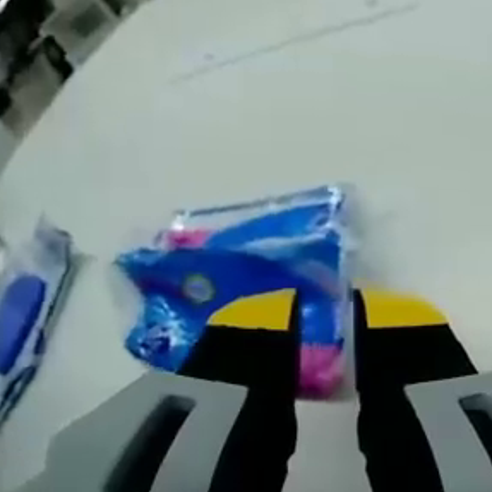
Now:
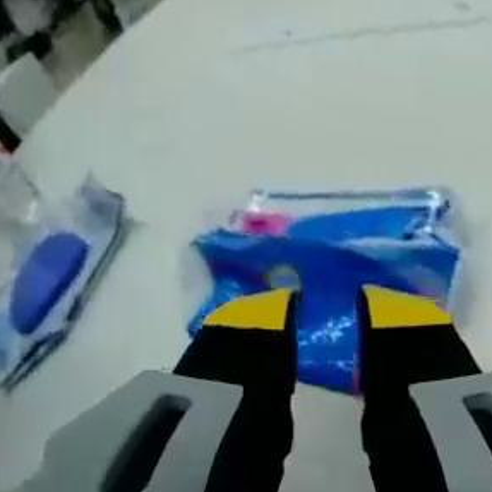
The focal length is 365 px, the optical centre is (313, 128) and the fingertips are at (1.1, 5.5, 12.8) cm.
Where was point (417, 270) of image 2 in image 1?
[311, 265]
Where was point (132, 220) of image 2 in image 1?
[81, 255]
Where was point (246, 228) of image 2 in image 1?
[169, 246]
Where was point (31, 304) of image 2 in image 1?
[5, 345]
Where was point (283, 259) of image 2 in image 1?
[196, 270]
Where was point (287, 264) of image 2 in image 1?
[199, 274]
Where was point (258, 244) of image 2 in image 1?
[166, 257]
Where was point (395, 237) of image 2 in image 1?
[294, 236]
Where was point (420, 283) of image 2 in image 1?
[318, 278]
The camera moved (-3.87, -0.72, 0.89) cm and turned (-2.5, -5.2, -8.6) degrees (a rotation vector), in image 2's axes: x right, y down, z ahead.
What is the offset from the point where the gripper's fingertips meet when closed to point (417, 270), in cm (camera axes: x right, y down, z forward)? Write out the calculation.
Match in image 1: (311, 265)
Lens distortion: too large to triangulate
Depth ≈ 13.6 cm
Right of the camera ≈ 4.2 cm
Down from the camera ≈ 5.7 cm
Offset = (right, down, depth) - fingertips = (4.2, 5.7, 13.6) - (1.1, 5.5, 12.8) = (3.1, 0.2, 0.8) cm
If I closed now, would that point be between the fingertips? maybe
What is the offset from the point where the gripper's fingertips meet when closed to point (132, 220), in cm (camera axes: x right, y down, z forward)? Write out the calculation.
Match in image 1: (81, 255)
Lens distortion: too large to triangulate
Depth ≈ 26.0 cm
Right of the camera ≈ -14.5 cm
Down from the camera ≈ 7.4 cm
Offset = (right, down, depth) - fingertips = (-14.5, 7.4, 26.0) - (1.1, 5.5, 12.8) = (-15.6, 1.9, 13.2) cm
If I closed now, would that point be between the fingertips? no
